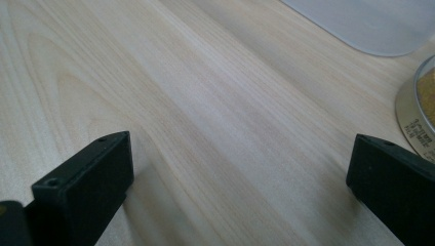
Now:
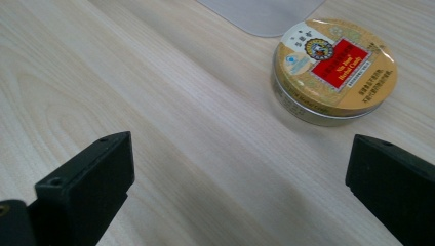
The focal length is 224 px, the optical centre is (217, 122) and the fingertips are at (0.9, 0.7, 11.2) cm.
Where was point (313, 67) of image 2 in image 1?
out of view
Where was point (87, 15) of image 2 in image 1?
[147, 9]
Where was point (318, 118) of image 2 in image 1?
out of view
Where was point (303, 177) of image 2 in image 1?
out of view
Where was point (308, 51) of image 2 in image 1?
out of view
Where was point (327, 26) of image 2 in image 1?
out of view
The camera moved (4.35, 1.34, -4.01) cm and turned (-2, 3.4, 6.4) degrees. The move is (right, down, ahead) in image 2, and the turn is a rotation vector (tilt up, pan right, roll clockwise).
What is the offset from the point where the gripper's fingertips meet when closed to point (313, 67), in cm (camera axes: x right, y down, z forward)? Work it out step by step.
Match in image 1: out of view, so can't triangulate
Depth ≈ 13.0 cm
Right of the camera = (x − centre x) × depth / focal length = (313 − 217) × 13.0 / 224 = 5.6 cm
Down from the camera = (y − centre y) × depth / focal length = (67 − 122) × 13.0 / 224 = -3.2 cm
From the fingertips = (right, down, depth) − fingertips = (5.6, -3.2, 13.0) − (0.9, 0.7, 11.2) = (4.7, -3.9, 1.8) cm
Between the fingers? no
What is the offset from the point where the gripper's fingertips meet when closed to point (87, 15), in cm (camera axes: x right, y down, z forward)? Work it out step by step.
Match in image 1: (147, 9)
Lens distortion: small
Corrected for the turn = (147, 9) rotated by (2, -3.4, -6.4) degrees = (117, 6)
Disparity in x = 117 − 87 = 30 px
Pixels from centre = 117 − 217 = -100 px
Depth = (focal length × move right − pixels from centre × move ahead) / disparity = (224 × 4.35 − (-100) × (-4.01)) / 30 = (974.4 − 401) / 30 = 573.4 / 30 = 19.1 cm
Right of the camera = (x − centre x) × depth / focal length = (87 − 217) × 19.1 / 224 = -11.1 cm
Down from the camera = (y − centre y) × depth / focal length = (15 − 122) × 19.1 / 224 = -9.1 cm
From the fingertips = (right, down, depth) − fingertips = (-11.1, -9.1, 19.1) − (0.9, 0.7, 11.2) = (-12.0, -9.8, 7.9) cm
Between the fingers? no
